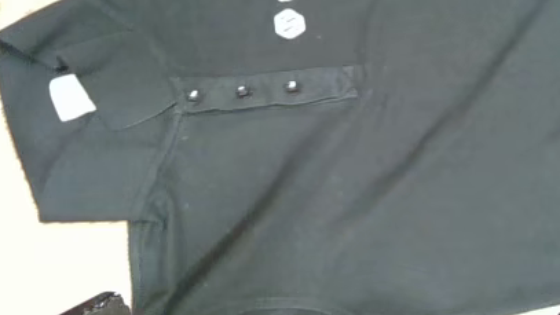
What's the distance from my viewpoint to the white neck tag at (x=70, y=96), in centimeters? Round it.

33

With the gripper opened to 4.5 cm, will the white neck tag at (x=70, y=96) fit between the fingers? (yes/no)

yes

